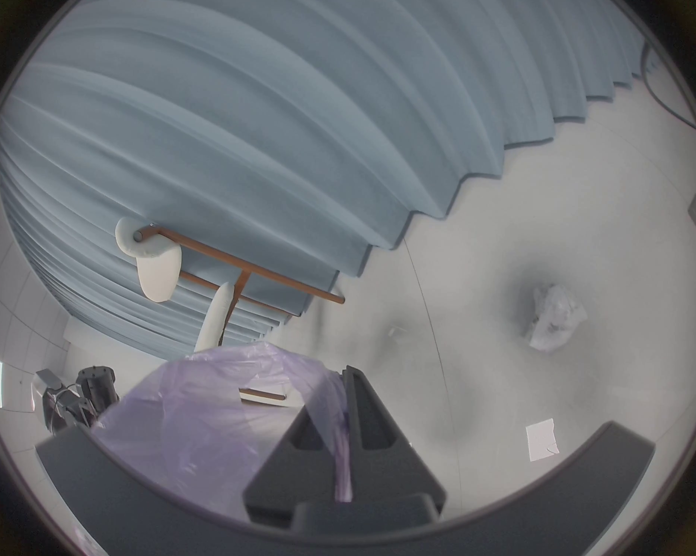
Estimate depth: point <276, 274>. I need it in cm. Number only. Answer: 57.0
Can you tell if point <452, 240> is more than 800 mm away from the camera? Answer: No.
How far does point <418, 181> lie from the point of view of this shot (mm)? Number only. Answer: 434
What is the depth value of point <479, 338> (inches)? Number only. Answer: 13.8
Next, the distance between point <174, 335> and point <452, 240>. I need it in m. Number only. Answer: 1.905
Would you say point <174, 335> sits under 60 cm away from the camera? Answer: No.
